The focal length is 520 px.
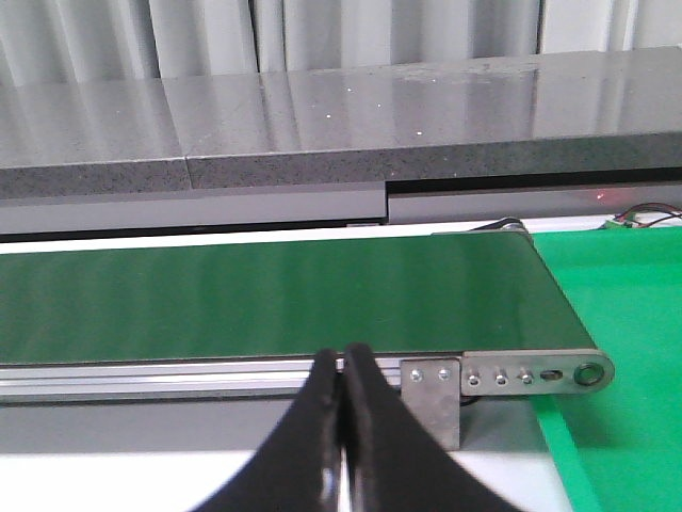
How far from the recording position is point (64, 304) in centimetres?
36.5

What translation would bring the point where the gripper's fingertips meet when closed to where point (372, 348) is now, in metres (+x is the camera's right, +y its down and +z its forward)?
(0.017, 0.028, 0.184)

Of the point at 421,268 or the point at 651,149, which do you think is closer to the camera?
the point at 421,268

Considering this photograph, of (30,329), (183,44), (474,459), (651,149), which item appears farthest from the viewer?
(183,44)

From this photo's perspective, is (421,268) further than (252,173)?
No

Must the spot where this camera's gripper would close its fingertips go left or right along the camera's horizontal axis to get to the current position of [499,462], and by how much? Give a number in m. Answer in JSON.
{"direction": "right", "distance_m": 0.091}

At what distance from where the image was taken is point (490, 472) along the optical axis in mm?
303

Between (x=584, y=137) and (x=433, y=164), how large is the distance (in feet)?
0.51

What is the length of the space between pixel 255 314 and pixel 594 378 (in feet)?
0.66

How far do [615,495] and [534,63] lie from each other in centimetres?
86.3

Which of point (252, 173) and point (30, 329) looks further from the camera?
point (252, 173)

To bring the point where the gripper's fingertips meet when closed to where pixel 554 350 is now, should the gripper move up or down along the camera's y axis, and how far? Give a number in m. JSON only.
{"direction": "down", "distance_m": 0.026}

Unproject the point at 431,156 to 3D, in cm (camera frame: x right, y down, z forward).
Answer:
(9.9, -9.3, 55.8)

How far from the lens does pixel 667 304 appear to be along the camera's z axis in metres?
0.43

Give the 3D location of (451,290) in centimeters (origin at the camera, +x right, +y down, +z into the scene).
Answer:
(7.5, 3.1, 34.8)

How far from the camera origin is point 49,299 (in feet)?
1.22

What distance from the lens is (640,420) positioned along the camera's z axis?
12.68 inches

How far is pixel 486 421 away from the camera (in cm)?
33.6

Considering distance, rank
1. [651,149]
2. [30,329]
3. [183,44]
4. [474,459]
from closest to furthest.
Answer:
[474,459] < [30,329] < [651,149] < [183,44]

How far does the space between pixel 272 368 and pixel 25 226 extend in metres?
0.48

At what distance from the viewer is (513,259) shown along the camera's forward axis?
0.38m

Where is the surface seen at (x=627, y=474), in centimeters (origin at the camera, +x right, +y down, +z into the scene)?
(15.9, 12.7, 29.1)

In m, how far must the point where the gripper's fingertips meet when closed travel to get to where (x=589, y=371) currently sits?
0.22

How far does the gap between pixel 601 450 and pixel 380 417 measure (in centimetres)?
28.1

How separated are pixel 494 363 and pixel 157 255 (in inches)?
10.74

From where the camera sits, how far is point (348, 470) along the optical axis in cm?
9.5

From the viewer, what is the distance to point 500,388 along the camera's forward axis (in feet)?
0.95
